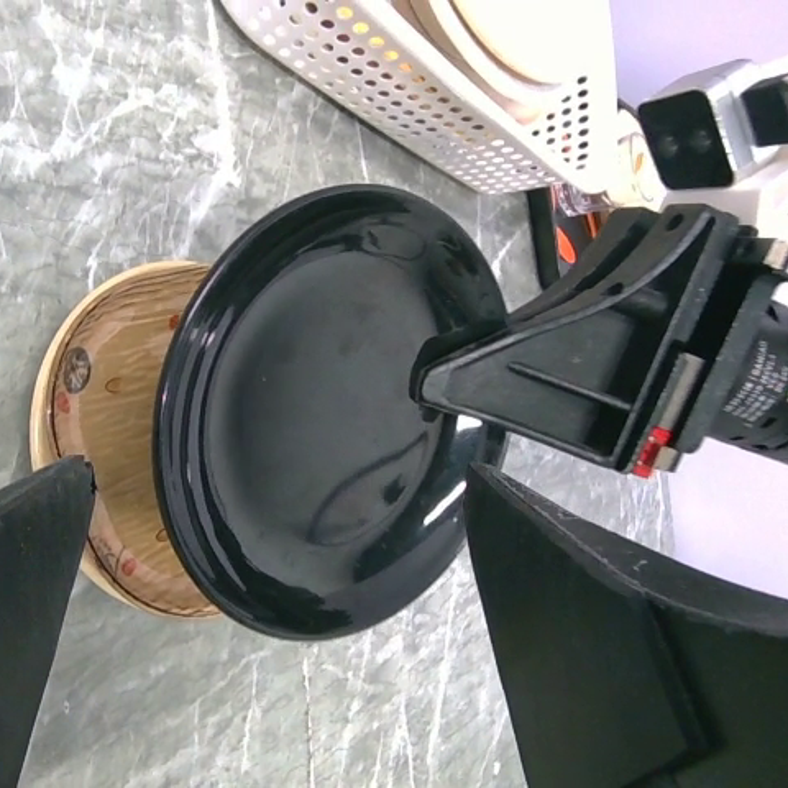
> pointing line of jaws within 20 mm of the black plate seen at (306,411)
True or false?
false
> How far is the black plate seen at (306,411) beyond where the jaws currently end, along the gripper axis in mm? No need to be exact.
about 54 mm
